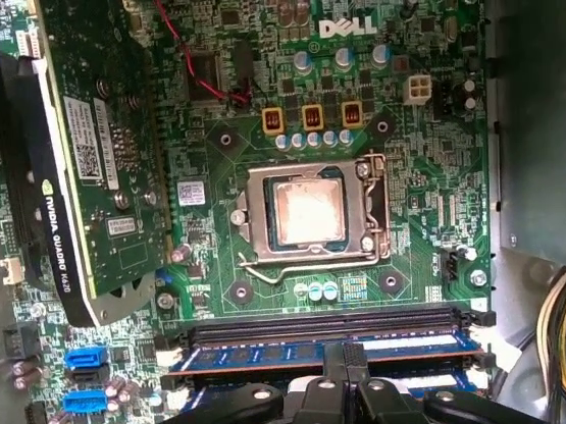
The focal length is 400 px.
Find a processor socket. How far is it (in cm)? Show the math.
Pixel: (304, 214)
Opposite edges: (238, 228), (388, 211)
Size in pixels = sqrt((388 - 238)^2 + (228 - 211)^2) = 151 px
True size: about 7.3 cm
Depth = focal length * true size / size in pixels = 400 * 7.3 / 151 = 19.3 cm
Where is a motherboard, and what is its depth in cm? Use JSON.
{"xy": [274, 158], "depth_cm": 19.3}
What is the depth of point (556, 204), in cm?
15.6
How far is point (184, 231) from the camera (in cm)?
20.0
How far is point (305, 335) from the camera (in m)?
0.199
